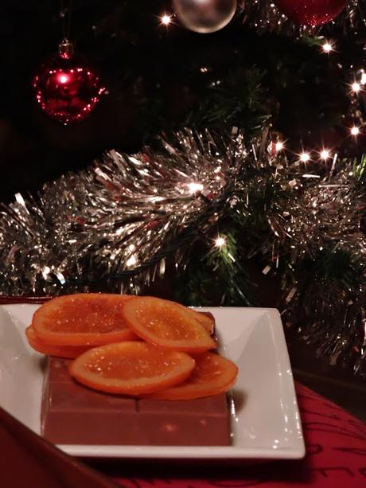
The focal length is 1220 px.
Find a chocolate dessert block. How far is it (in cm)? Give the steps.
Position in the image: (126, 416)
Endpoints: (42, 405), (228, 429)
Size in the image = √((228 − 42)² + (429 − 405)²) = 188 px
Real size ≈ 9.6 cm
Distance = focal length × real size / size in the image = 1220 × 9.6 / 188 = 62.3 cm
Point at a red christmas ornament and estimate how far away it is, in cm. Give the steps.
Position in the image: (67, 86)
Endpoints: (61, 42), (73, 121)
Size in the image = √((73 − 61)² + (121 − 42)²) = 80 px
Real size ≈ 6.1 cm
Distance = focal length × real size / size in the image = 1220 × 6.1 / 80 = 93.0 cm
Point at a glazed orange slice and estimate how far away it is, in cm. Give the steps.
Position in the image: (131, 368)
Endpoints: (69, 369), (193, 366)
Size in the image = √((193 − 69)² + (369 − 366)²) = 124 px
Real size ≈ 6.4 cm
Distance = focal length × real size / size in the image = 1220 × 6.4 / 124 = 63.0 cm
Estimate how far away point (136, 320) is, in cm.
65.8
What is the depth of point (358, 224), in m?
0.893
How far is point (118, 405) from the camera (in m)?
0.622
